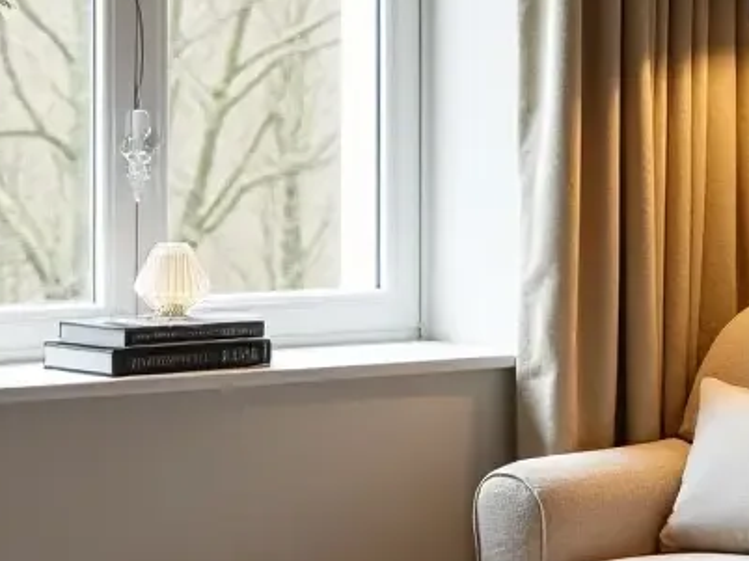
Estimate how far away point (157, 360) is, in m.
3.801
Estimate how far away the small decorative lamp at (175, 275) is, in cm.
390.8
